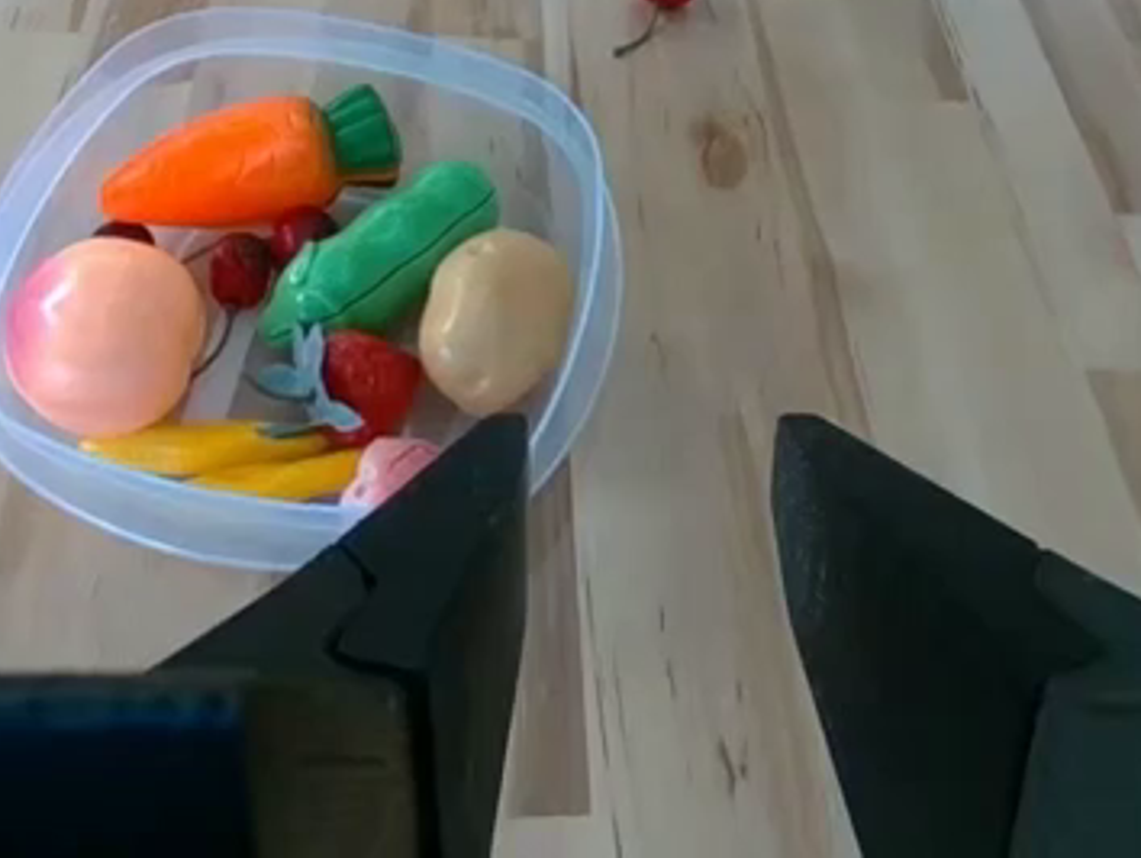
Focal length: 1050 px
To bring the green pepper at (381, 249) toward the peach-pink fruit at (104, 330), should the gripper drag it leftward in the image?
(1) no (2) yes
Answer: 2
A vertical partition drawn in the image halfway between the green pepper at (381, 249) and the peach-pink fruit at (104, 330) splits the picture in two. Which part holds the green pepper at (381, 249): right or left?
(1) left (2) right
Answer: 2
